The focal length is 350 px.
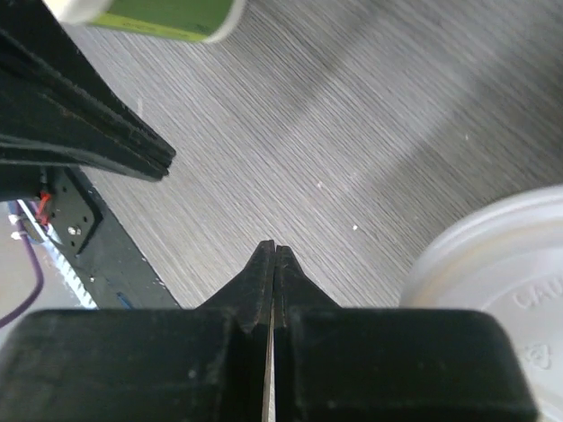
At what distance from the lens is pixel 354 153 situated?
0.681 ft

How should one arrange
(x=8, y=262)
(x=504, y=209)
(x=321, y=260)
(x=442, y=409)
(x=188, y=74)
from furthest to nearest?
(x=8, y=262), (x=188, y=74), (x=321, y=260), (x=504, y=209), (x=442, y=409)

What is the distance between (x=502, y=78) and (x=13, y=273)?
1.844 ft

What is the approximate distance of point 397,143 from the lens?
194 millimetres

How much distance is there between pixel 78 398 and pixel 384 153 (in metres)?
0.192

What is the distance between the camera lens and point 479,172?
17.7 centimetres

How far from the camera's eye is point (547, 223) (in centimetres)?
7.1

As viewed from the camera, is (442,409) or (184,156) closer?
(442,409)

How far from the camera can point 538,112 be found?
6.33 inches

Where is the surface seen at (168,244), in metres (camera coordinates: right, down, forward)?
(-0.097, 0.029, 0.302)

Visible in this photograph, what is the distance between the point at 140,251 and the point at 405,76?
26.3 centimetres

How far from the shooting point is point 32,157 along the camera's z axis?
0.129 meters

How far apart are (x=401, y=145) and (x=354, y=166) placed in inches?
1.14

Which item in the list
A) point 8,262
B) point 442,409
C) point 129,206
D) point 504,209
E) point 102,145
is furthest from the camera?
point 8,262

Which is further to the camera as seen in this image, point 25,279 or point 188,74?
point 25,279

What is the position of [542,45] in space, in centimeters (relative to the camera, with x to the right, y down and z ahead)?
(11.6, -7.4, 15.6)

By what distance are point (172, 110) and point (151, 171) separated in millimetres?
149

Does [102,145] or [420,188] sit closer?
[102,145]

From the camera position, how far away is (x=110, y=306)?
14.15 inches

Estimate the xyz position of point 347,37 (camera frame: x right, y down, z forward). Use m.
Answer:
(0.037, -0.098, 0.197)

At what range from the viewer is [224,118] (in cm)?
24.9

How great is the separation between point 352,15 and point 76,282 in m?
0.375

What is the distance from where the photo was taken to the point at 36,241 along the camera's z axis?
1.339 feet
